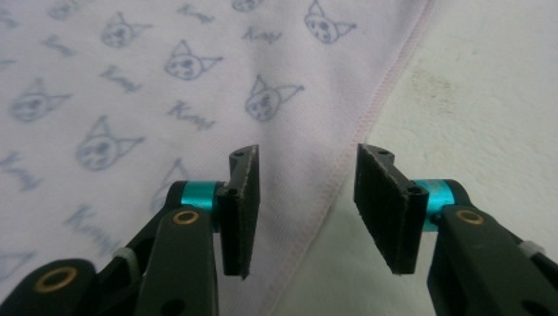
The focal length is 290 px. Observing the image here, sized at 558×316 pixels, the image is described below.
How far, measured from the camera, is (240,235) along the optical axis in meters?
0.07

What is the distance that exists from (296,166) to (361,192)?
0.105 feet

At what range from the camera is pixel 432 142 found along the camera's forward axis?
0.409ft

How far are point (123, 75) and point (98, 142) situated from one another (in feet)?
0.14

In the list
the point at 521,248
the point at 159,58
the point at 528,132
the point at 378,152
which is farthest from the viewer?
the point at 159,58

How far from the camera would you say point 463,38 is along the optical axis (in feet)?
0.50

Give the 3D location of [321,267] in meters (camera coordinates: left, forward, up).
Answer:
(-0.016, 0.103, -0.040)

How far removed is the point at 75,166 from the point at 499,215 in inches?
7.19

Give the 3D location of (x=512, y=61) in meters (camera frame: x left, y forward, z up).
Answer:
(-0.119, 0.144, 0.049)

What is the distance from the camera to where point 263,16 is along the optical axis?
172 millimetres

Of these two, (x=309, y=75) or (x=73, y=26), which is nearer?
(x=309, y=75)

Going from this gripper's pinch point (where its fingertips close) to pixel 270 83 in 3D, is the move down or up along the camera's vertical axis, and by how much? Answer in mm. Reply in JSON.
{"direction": "up", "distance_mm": 44}

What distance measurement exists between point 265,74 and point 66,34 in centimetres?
13.1

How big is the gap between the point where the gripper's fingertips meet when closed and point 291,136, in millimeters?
25

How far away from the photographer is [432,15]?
0.538 feet

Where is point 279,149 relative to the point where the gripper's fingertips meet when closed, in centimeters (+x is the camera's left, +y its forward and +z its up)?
(0.8, 1.5, 1.0)

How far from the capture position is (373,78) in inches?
5.67

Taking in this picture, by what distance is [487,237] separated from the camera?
6.0 centimetres

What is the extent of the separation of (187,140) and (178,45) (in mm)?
70

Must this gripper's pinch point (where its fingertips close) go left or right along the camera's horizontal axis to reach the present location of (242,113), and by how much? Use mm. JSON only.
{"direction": "left", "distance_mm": 26}

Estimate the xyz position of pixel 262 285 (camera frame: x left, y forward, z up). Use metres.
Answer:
(0.006, 0.102, -0.045)

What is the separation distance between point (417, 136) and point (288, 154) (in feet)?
0.19

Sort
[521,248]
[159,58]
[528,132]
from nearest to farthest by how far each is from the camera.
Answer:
[521,248]
[528,132]
[159,58]

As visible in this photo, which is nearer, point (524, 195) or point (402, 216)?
point (402, 216)

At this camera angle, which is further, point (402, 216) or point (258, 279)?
point (258, 279)

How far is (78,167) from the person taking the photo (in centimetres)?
13.4

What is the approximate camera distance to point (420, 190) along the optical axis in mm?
72
